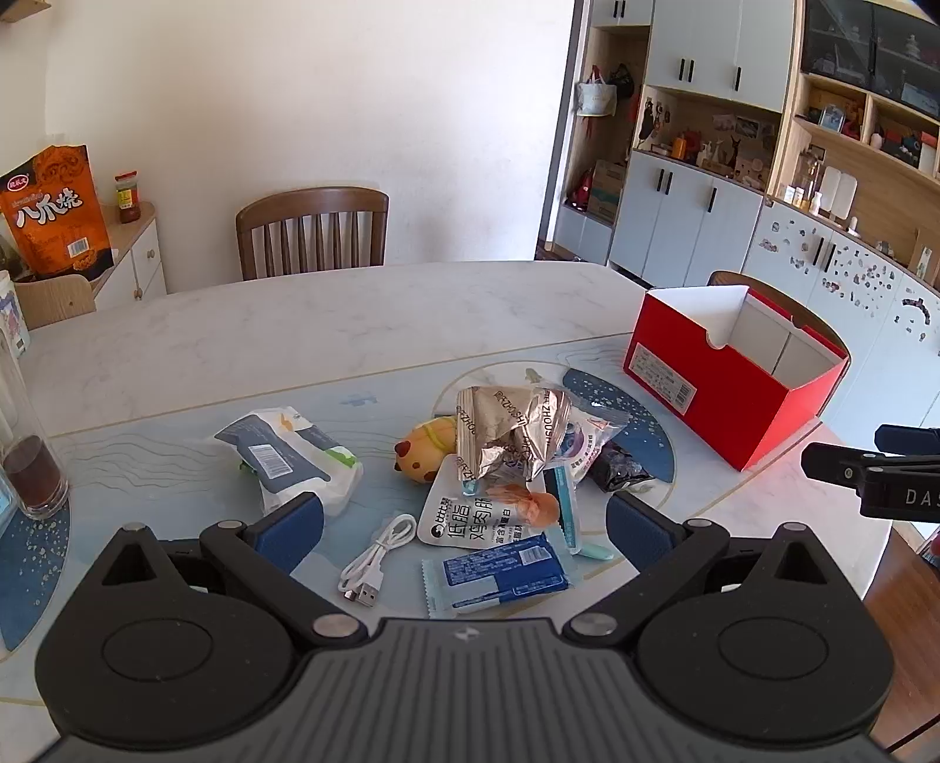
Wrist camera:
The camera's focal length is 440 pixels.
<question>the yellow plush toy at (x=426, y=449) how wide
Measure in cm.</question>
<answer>About 3.4 centimeters</answer>
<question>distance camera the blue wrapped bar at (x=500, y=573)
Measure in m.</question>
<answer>About 0.273 meters</answer>
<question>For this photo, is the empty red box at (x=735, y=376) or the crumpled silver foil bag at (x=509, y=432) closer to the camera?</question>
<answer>The crumpled silver foil bag</answer>
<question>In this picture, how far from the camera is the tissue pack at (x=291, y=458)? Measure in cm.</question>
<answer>About 29.5 centimeters</answer>
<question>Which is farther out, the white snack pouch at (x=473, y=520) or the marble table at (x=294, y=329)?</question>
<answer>The marble table</answer>
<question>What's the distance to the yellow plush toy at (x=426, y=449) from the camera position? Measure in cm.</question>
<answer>About 33.5 centimeters</answer>
